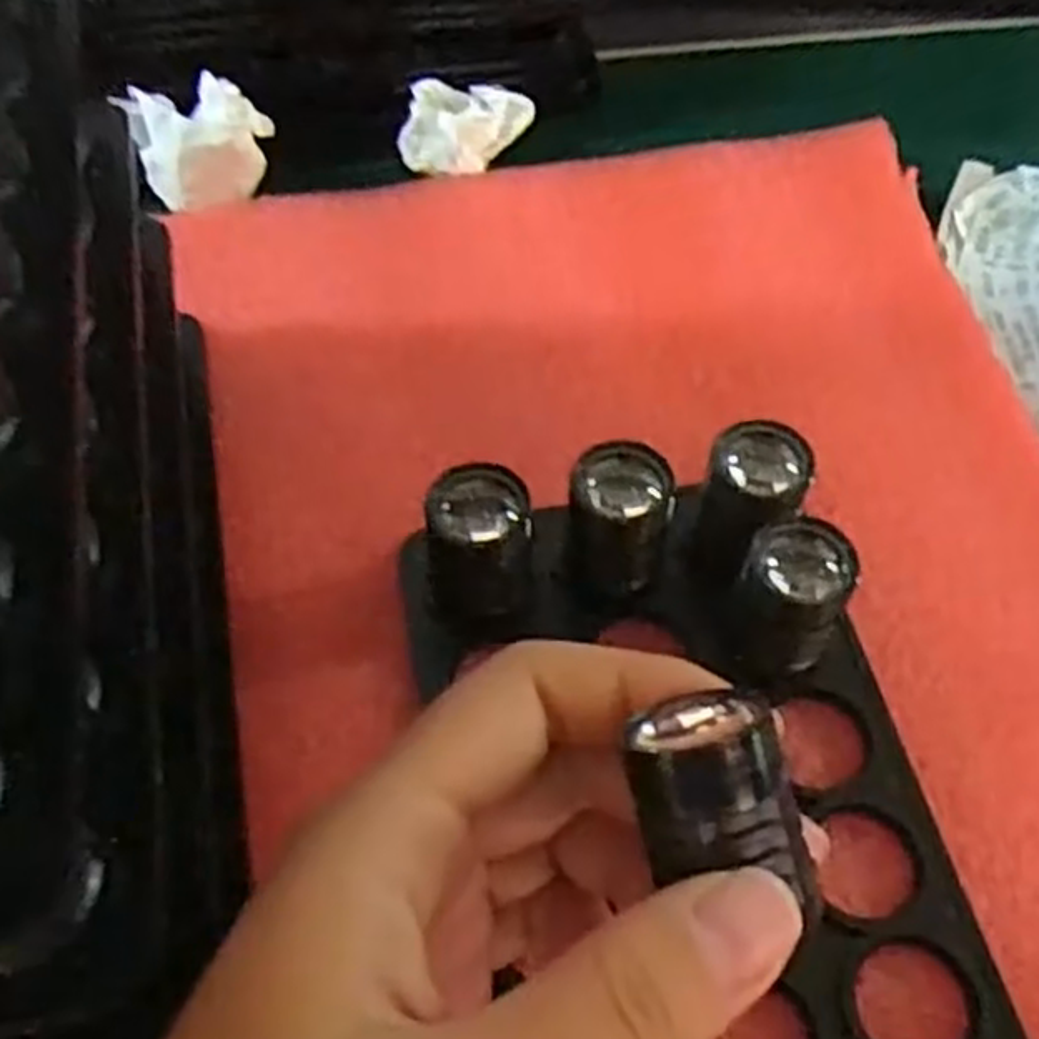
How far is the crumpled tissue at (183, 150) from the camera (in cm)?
32.5
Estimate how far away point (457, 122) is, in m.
0.332
